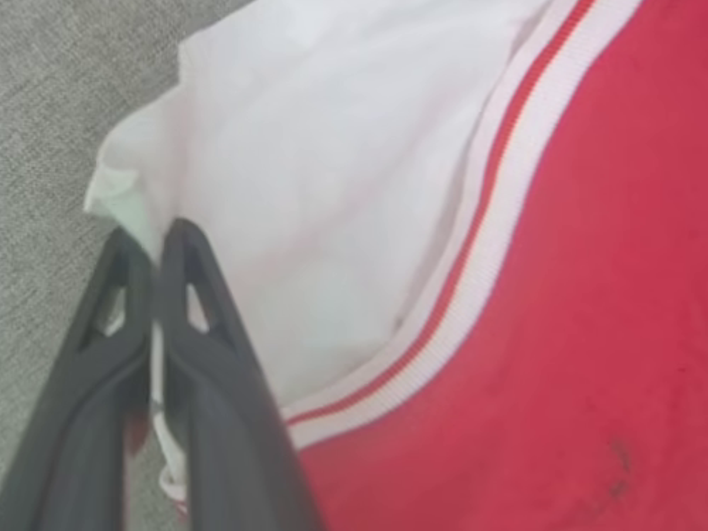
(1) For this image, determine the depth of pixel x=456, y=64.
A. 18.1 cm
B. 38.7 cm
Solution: A
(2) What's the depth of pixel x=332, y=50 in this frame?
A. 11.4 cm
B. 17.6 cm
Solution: B
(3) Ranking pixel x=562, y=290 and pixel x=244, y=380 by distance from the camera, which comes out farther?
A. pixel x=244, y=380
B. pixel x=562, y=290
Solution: B
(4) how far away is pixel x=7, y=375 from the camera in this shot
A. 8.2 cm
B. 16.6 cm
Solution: B
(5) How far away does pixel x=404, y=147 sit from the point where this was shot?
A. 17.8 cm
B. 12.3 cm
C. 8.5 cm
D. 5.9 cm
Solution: A
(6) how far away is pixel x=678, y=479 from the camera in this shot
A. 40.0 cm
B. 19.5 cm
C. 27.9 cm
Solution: B
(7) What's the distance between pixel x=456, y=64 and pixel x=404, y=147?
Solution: 2.6 cm.
